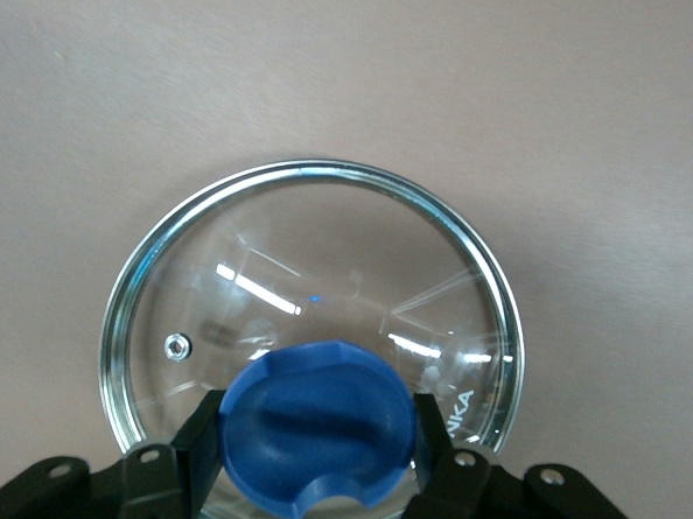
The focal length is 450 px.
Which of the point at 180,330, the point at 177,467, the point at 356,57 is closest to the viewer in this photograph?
the point at 177,467

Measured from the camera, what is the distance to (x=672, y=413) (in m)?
0.20

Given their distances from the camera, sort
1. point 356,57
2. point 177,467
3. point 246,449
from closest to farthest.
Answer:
1. point 177,467
2. point 246,449
3. point 356,57

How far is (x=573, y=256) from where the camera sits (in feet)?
0.62

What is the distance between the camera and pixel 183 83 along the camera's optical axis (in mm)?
179

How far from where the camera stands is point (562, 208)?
0.19m

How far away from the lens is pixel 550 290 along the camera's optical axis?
0.19 m

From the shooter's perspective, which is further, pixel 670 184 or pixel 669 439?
pixel 669 439

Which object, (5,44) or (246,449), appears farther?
(5,44)

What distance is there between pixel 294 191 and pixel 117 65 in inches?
3.37

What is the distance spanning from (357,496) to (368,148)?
125 mm

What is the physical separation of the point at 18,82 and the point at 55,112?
18mm

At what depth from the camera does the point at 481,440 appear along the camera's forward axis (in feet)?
0.65

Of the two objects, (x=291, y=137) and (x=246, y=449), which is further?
(x=291, y=137)

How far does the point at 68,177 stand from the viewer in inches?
7.31

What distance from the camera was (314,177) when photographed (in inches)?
7.13

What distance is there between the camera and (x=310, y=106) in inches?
7.07

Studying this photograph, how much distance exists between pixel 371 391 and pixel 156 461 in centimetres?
6.2

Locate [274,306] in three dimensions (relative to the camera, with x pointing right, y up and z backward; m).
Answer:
(-0.031, -0.020, -0.194)

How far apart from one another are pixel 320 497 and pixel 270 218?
0.10m

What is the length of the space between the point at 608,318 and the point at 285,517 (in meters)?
0.15

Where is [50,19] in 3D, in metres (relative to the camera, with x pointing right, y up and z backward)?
(-0.115, 0.094, -0.175)

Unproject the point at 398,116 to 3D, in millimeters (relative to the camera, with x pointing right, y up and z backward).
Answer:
(21, 57, -180)
